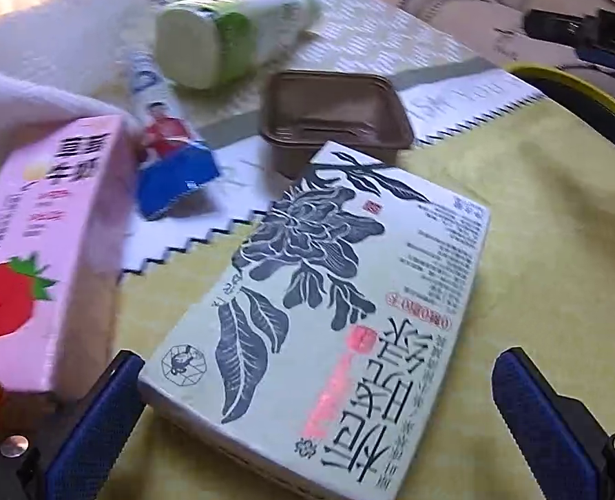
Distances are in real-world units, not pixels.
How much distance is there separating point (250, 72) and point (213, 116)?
0.057 metres

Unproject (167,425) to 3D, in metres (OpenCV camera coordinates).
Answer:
(-0.044, 0.055, 0.120)

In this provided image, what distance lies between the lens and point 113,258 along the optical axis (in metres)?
0.145

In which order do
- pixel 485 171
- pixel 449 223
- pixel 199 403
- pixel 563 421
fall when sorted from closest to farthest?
pixel 563 421 < pixel 199 403 < pixel 449 223 < pixel 485 171

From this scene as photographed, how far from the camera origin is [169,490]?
0.351 feet

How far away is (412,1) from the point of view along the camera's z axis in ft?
4.806

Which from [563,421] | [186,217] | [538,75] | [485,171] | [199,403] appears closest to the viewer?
[563,421]

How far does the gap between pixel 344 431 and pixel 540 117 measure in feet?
0.956

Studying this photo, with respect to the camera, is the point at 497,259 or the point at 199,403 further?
the point at 497,259

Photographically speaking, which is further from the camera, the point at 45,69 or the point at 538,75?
the point at 538,75

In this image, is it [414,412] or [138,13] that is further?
[138,13]

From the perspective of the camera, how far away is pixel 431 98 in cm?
27.0

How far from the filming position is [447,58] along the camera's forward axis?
32.7 cm

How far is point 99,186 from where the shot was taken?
0.439 ft

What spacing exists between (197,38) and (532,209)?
206mm

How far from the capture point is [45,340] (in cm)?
9.3

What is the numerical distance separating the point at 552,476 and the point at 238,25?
24.5 cm

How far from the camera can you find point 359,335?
110mm

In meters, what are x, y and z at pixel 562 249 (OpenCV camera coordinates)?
(0.130, 0.000, 0.188)

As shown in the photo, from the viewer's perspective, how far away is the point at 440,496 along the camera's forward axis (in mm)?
112

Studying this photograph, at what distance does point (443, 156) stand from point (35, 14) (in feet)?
0.985

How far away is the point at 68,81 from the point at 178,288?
0.597ft

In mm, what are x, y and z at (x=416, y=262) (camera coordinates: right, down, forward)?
(34, 4, 128)
